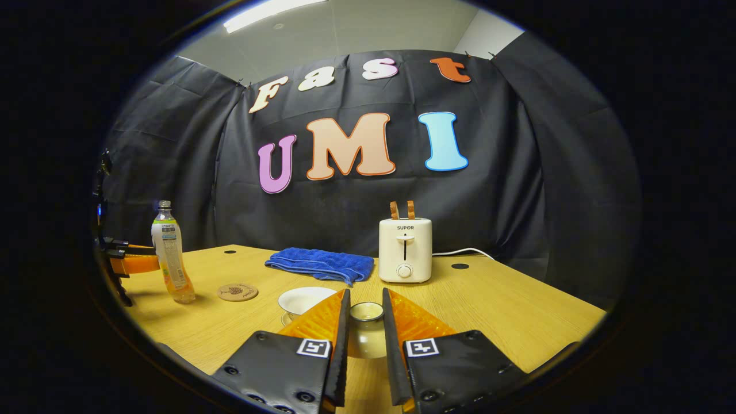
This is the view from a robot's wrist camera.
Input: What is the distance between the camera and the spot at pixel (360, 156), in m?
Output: Somewhere near 0.720 metres.
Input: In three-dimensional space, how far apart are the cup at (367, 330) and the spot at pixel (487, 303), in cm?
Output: Best guess: 28.3 centimetres.
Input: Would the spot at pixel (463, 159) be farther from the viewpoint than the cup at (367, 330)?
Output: Yep.
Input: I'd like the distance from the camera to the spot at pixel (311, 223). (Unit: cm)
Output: It's about 79.6 centimetres away.
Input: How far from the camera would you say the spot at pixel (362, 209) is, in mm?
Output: Estimated at 736 millimetres.
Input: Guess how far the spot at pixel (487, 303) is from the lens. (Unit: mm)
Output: Maybe 243 millimetres.
